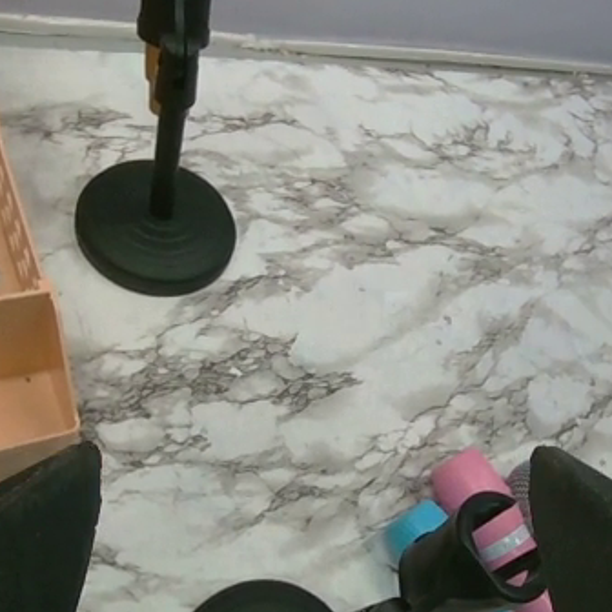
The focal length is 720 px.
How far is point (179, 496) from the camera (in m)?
0.435
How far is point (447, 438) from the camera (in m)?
0.524
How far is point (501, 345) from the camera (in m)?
0.586
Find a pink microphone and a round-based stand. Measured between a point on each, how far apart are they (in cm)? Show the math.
Pink microphone: pixel (469, 472), depth ≈ 46.7 cm
Round-based stand: pixel (155, 257), depth ≈ 49.0 cm
Difference across the image ≈ 25.6 cm
Depth difference = 49.0 − 46.7 = 2.3 cm
Total distance = √(difference across the image² + depth difference²) = √(25.6² + 2.3²) = 25.7 cm
